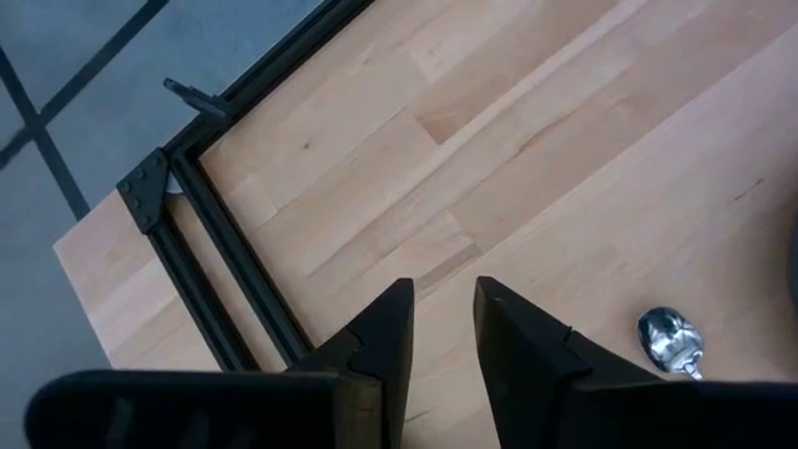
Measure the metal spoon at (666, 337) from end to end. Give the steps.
Actual size ≈ 5.1 cm
Edge pixels: (644, 314), (697, 368)
Apparent size = √((697 − 644)² + (368 − 314)²) = 76 px
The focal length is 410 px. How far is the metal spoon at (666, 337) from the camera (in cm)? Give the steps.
Distance from the camera = focal length × actual size ÷ apparent size = 410 × 5.1 ÷ 76 = 27.5 cm
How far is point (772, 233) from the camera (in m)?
0.281
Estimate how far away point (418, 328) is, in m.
0.334
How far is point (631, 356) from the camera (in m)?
0.295
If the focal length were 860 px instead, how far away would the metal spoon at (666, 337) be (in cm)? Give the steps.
Distance from the camera = focal length × actual size ÷ apparent size = 860 × 5.1 ÷ 76 = 57.7 cm
